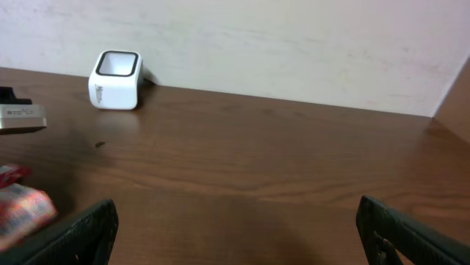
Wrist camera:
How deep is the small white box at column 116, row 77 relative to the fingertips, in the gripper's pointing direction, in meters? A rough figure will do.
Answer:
0.38
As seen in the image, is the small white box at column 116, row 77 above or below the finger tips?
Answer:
above
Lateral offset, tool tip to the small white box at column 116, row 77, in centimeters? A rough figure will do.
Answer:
22 left
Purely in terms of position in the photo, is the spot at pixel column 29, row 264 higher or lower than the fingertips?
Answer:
lower
